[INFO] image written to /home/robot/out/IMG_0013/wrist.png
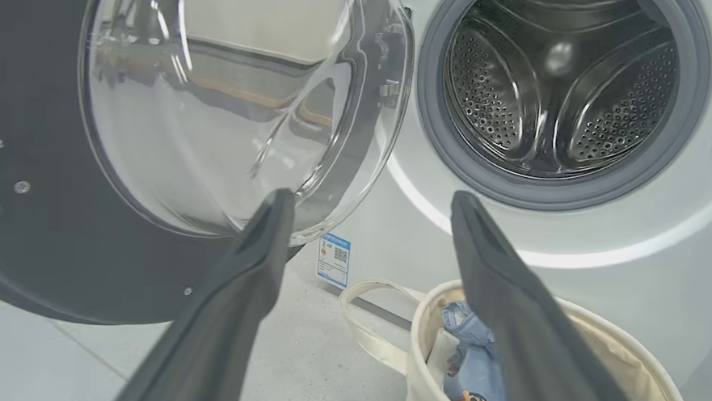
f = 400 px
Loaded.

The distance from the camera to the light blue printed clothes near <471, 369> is 489 mm.
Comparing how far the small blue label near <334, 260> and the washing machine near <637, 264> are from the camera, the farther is the small blue label.
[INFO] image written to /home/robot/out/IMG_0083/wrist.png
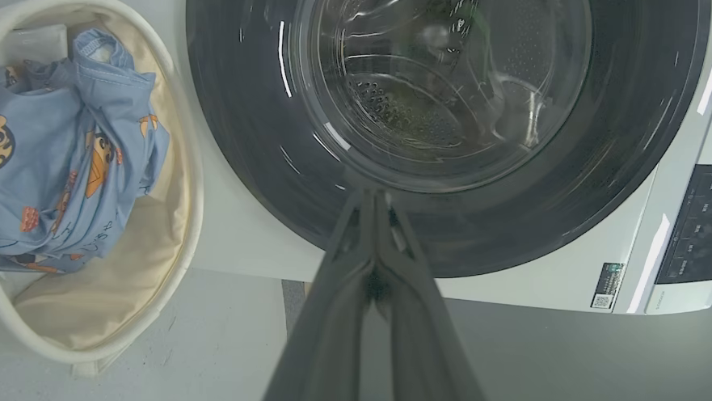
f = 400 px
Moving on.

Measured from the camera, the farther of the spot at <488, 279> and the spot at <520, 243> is the spot at <488, 279>.
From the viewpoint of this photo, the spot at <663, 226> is 448 mm away.
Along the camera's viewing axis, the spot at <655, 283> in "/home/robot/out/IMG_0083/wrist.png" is 480 mm out.
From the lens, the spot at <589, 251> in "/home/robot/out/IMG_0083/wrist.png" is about 481 mm away.
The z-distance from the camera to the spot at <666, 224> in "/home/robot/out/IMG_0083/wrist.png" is 448 mm.
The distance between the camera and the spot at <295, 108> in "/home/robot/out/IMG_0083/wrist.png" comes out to 469 mm.
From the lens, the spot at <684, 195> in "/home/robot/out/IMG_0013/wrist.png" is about 460 mm away.
